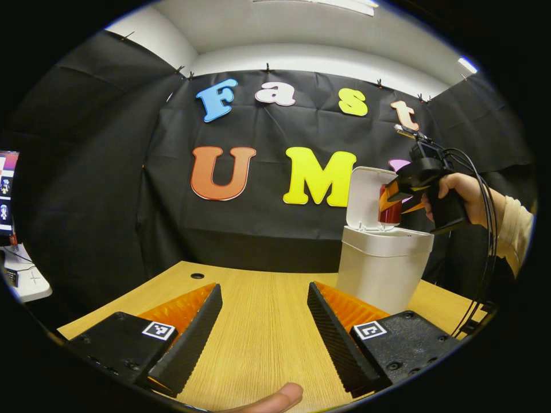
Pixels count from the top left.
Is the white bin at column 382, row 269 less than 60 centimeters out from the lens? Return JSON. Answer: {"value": true}
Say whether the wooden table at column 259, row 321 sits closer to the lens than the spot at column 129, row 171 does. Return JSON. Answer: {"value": true}
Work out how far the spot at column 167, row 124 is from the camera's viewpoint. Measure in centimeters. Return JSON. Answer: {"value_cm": 71.8}
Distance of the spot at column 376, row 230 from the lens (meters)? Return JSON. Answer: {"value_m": 0.450}
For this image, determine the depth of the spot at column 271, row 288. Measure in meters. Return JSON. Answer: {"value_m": 0.543}
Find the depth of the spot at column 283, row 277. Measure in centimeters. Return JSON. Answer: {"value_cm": 64.8}
